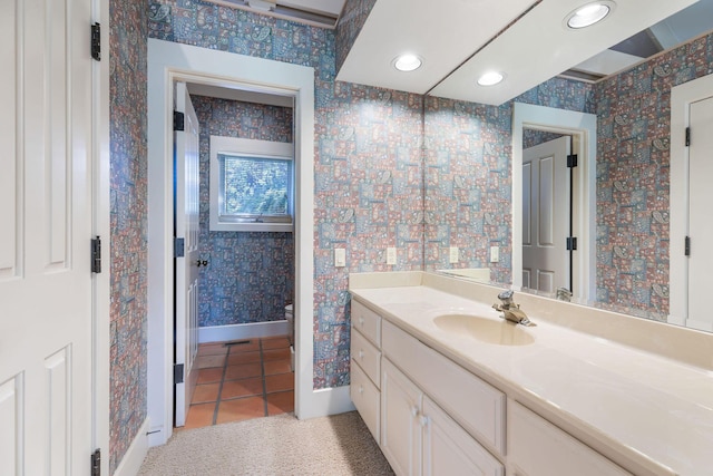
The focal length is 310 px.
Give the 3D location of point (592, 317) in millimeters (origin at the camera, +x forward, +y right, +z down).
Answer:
(1099, 832, 279)

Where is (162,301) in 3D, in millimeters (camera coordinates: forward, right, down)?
(1720, -1074, 351)

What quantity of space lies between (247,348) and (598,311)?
297 cm

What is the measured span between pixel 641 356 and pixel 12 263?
1.74m

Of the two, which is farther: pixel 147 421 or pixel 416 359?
pixel 147 421

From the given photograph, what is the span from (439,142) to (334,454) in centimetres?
195

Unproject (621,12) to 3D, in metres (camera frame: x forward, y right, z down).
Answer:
(1.13, 0.96, -0.81)

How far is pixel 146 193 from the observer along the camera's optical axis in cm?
167

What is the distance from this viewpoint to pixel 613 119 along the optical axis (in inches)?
42.4

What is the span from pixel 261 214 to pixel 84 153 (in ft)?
7.74

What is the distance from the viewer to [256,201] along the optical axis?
3430 mm

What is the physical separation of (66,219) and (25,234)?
183 mm

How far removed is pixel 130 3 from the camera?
1.46 metres

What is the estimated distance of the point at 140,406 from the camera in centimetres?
163

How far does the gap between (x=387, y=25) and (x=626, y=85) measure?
994mm

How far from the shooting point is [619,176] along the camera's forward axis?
1.06 meters

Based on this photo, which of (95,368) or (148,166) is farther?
(148,166)

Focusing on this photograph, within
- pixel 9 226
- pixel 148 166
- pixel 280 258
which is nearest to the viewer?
pixel 9 226

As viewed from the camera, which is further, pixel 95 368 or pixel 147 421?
pixel 147 421

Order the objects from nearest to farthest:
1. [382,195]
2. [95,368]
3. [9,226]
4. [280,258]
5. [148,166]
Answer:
[9,226] < [95,368] < [148,166] < [382,195] < [280,258]

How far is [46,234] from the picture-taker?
0.92m

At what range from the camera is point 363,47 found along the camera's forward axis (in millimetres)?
1634

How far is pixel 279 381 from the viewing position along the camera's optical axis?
8.09 ft
